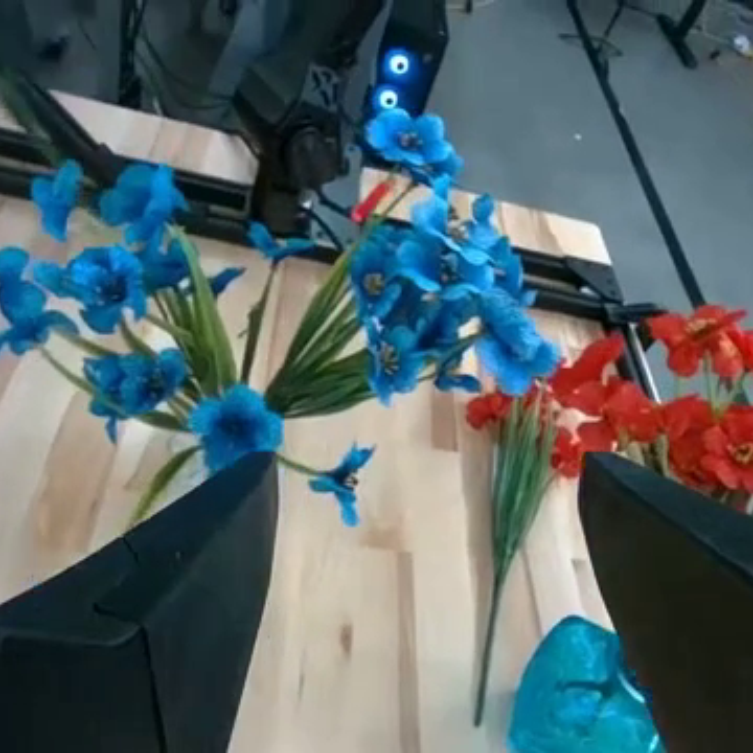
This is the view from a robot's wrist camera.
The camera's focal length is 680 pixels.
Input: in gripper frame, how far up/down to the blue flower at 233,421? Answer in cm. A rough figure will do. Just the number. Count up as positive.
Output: -5
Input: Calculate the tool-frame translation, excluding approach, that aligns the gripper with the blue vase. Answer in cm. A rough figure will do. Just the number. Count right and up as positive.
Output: [10, -25]
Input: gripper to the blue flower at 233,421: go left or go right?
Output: left
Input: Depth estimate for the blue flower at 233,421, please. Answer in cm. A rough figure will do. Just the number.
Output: 26
